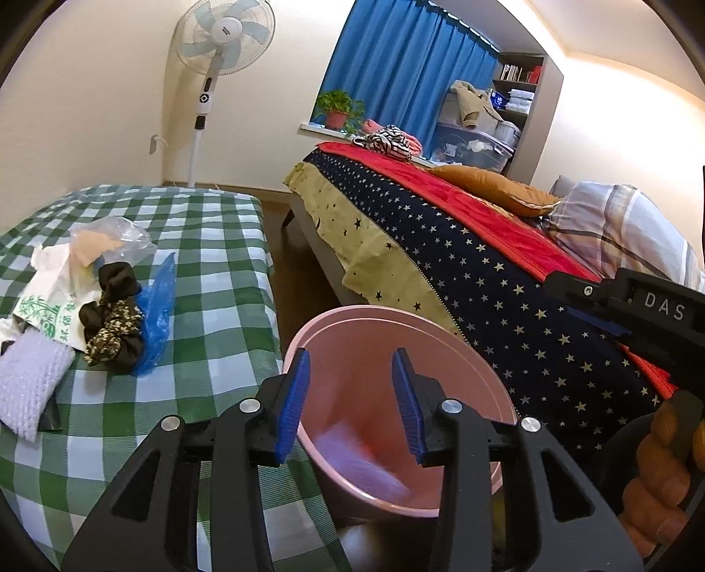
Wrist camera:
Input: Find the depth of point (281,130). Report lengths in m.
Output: 1.282 m
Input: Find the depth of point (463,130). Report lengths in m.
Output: 1.879 m
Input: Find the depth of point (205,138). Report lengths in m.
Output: 1.121 m
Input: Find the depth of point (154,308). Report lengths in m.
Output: 0.166 m
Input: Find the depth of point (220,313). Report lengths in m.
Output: 0.218 m
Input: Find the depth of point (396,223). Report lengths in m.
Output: 0.469 m
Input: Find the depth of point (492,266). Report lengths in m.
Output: 0.304 m
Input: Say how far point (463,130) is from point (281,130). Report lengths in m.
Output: 1.533 m
